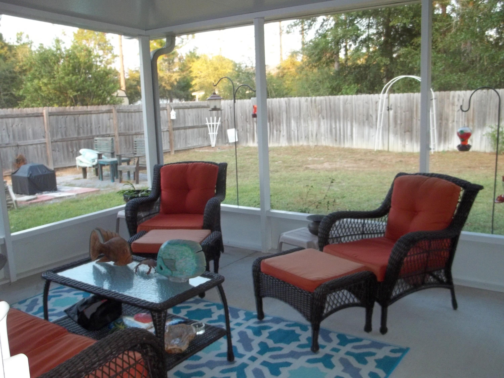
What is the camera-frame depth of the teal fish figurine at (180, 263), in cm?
267.4
